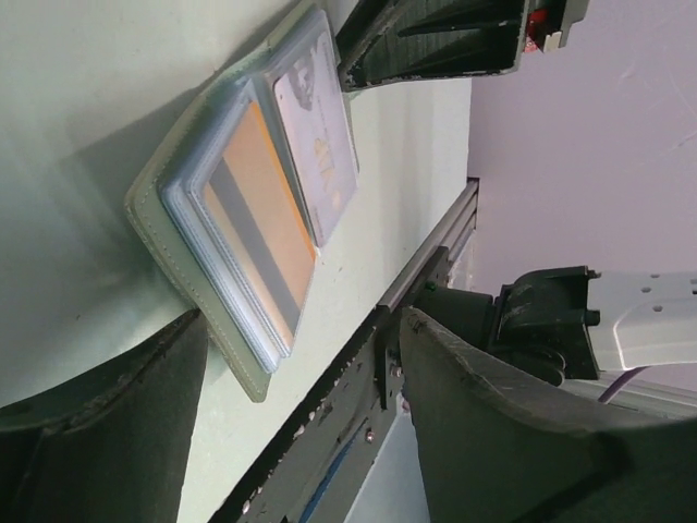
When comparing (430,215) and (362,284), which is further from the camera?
(430,215)

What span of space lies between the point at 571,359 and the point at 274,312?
0.27 metres

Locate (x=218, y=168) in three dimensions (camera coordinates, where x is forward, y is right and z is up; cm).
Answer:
(14.6, -4.2, 3.0)

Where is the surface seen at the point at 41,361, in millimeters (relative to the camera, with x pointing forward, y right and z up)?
(116, -81, -26)

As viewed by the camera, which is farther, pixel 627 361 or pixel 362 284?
pixel 627 361

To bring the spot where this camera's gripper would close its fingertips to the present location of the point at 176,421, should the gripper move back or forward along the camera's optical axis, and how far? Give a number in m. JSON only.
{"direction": "back", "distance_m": 0.039}

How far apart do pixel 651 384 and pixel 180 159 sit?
0.77 metres

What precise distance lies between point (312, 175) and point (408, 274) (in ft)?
0.77

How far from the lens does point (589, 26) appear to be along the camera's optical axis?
573mm

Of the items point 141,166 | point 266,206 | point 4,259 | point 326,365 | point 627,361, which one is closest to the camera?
point 4,259

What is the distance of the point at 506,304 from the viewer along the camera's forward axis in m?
0.41

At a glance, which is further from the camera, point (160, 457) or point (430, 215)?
point (430, 215)

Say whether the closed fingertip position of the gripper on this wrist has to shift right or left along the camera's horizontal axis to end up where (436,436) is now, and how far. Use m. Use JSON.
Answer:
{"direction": "right", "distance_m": 0.035}

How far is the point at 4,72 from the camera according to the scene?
3.90 inches

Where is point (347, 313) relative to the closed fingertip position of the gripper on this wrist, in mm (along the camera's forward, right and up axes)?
(161, 14, -16)

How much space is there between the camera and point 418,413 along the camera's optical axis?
12.6cm

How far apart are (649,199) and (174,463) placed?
679 mm

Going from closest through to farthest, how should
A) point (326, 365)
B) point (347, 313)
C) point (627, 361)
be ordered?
point (326, 365)
point (347, 313)
point (627, 361)

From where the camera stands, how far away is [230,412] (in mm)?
199

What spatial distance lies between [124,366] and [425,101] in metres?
0.37

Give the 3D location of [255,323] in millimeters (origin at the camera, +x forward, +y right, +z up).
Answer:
(171, -35, -23)

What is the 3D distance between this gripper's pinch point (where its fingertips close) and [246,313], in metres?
0.03

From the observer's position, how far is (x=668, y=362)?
13.51 inches

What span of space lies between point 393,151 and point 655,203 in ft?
1.47

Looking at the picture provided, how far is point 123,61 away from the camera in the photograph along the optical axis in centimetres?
12.8

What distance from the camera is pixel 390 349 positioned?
0.37 meters

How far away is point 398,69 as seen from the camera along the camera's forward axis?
0.741ft
